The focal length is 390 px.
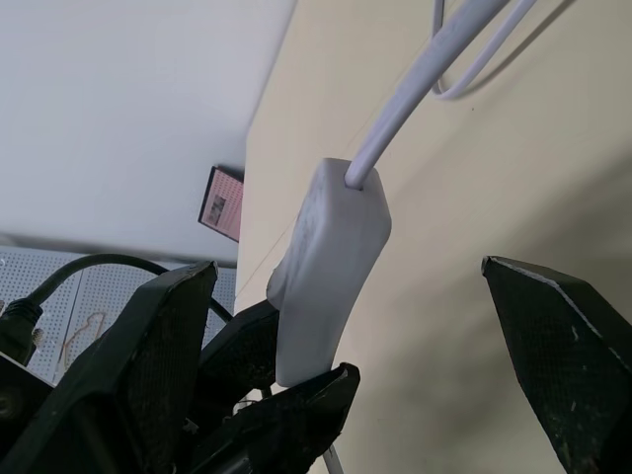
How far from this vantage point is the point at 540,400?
7.8 cm

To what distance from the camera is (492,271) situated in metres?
0.098

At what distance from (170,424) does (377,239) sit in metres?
0.054

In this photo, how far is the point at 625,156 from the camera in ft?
0.374

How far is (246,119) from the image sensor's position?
27.90 inches

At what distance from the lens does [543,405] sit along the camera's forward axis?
7.7 cm

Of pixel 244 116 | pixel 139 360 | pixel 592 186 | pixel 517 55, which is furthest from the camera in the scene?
pixel 244 116

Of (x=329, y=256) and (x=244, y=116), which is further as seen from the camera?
(x=244, y=116)

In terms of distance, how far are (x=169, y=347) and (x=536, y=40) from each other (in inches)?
6.69

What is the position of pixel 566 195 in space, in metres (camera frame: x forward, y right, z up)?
(0.130, 0.086, 0.014)

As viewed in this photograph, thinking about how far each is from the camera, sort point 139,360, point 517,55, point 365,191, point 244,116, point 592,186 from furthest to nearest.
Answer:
point 244,116, point 517,55, point 592,186, point 365,191, point 139,360

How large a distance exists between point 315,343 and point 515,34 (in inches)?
6.10

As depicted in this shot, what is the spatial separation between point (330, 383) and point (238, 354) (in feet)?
0.141

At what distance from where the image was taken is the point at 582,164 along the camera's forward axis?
0.126m

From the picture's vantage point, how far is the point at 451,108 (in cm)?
19.3

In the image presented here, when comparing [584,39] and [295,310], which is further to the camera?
[584,39]

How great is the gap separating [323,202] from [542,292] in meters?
0.047

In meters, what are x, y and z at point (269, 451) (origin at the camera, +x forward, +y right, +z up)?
(0.099, -0.011, -0.055)

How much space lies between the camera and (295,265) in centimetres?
9.3

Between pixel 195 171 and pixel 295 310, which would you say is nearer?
pixel 295 310

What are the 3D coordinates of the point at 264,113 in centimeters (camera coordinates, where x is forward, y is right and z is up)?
(66.6, -8.0, 21.1)

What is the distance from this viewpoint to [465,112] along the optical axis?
0.602ft

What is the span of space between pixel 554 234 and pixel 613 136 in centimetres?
3.4
